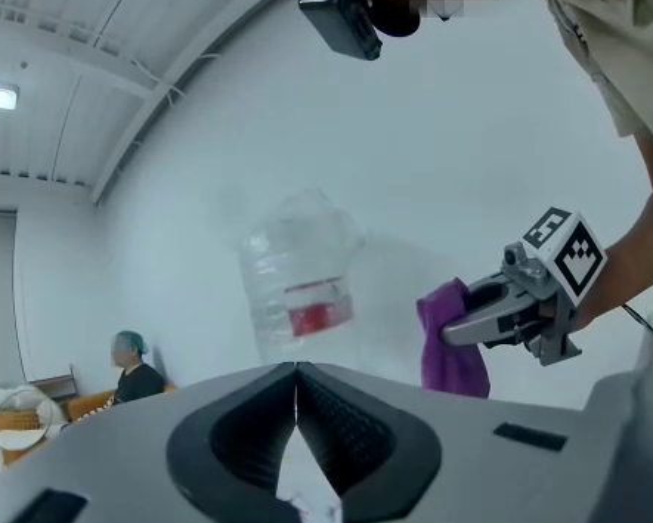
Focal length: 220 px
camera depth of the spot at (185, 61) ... 37.9 in
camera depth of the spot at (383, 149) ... 27.5 in
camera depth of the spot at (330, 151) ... 30.6 in
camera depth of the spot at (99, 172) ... 69.8 in
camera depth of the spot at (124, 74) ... 33.6 in
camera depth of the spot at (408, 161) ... 26.4 in
